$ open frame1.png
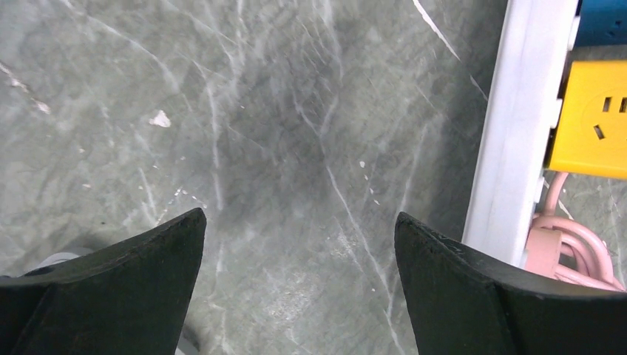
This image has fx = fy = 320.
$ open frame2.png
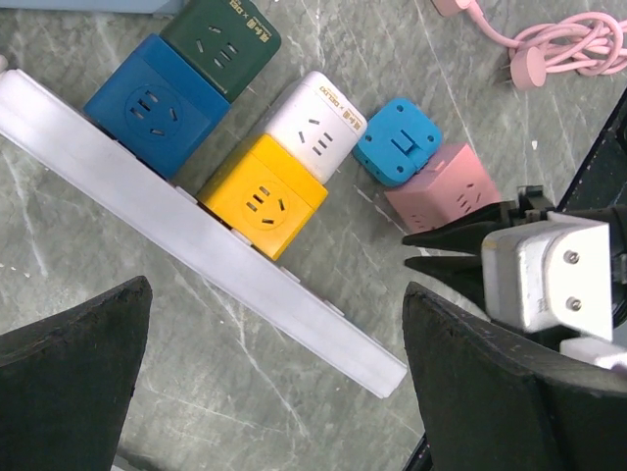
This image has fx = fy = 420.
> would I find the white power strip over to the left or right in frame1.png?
right
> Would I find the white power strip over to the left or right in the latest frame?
left
